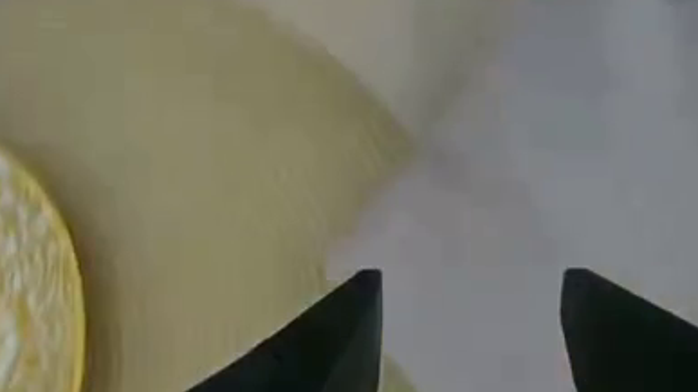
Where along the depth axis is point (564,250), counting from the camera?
The camera is 21.6 cm from point (564,250).

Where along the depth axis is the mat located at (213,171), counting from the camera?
The camera is 25.3 cm from the mat located at (213,171).

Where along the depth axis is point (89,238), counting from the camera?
The camera is 25.2 cm from point (89,238).

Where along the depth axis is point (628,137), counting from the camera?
The camera is 22.5 cm from point (628,137).

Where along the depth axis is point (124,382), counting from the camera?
The camera is 23.0 cm from point (124,382).

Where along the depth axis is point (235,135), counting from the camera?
The camera is 25.7 cm from point (235,135).

